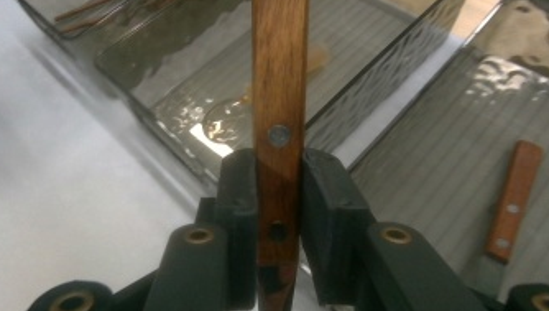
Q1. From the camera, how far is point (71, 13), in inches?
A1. ~14.9 inches

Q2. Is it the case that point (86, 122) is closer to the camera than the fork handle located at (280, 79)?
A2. no

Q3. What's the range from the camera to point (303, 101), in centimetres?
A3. ~8.6 centimetres

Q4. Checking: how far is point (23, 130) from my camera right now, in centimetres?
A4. ~31.4 centimetres

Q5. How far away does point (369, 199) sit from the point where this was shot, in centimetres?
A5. ~26.3 centimetres

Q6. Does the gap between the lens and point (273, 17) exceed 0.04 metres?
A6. yes

